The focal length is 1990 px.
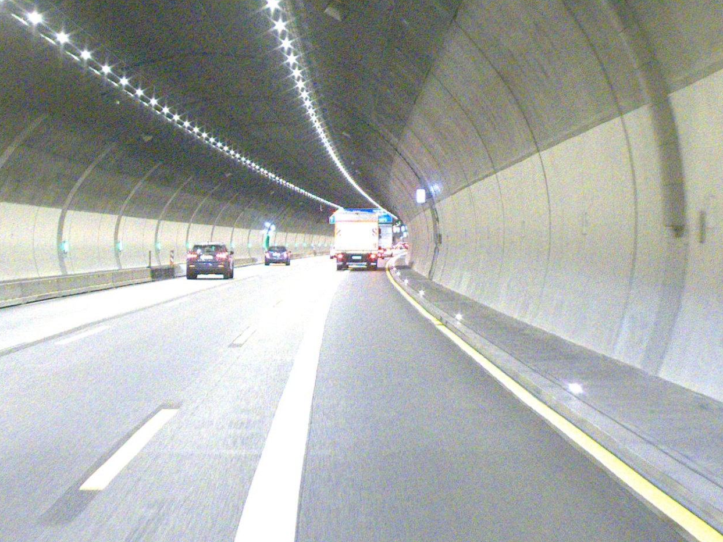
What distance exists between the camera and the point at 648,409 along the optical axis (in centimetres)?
1729

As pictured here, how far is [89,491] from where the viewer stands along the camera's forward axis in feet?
40.0

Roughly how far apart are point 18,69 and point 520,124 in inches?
953

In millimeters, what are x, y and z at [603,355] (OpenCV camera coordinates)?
(2993, 1037, 24707)

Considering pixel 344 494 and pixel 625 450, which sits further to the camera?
pixel 625 450

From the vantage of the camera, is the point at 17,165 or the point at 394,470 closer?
the point at 394,470

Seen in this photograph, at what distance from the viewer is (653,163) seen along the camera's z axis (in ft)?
78.8

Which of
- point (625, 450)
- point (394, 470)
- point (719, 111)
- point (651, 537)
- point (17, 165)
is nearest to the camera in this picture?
point (651, 537)

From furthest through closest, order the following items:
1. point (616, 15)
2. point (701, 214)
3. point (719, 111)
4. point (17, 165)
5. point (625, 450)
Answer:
point (17, 165) → point (616, 15) → point (701, 214) → point (719, 111) → point (625, 450)

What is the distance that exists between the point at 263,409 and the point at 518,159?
960 inches

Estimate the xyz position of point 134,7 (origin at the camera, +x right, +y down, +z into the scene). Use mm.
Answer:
(-6357, -7347, 55827)

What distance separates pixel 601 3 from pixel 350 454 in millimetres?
10051

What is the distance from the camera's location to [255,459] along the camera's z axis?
46.3 feet

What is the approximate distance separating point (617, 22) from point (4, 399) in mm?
8438

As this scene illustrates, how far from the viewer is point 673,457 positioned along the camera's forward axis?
1359cm

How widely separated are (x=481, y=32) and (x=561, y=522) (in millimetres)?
23916

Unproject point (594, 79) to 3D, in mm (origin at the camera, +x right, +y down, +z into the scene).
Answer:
(3125, -2548, 26798)

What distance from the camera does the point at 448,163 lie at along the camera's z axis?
6774 cm

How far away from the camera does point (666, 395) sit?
18.5 m

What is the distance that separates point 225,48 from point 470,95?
86.5 feet

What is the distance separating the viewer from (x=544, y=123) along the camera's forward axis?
34388 millimetres

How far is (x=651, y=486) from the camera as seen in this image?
1266cm

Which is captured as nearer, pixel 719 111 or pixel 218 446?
pixel 218 446
